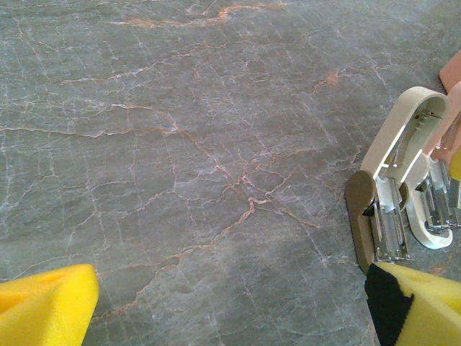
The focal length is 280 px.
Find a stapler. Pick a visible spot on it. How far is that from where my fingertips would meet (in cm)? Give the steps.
Where the fingertips would meet: at (230, 278), depth ~ 9.4 cm
Stapler: at (378, 192), depth ~ 17.2 cm
Ahead = object depth - fingertip depth = 17.2 - 9.4 = 7.8 cm
Right of the fingertips ~ 9.1 cm
Down from the fingertips ~ -2.3 cm
Distance = sqrt(ahead**2 + right**2 + down**2) = sqrt(7.8**2 + 9.1**2 + (-2.3)**2) = 12.2 cm
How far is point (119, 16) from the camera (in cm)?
21.4
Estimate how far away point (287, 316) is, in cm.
14.4
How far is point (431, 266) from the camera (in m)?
0.184
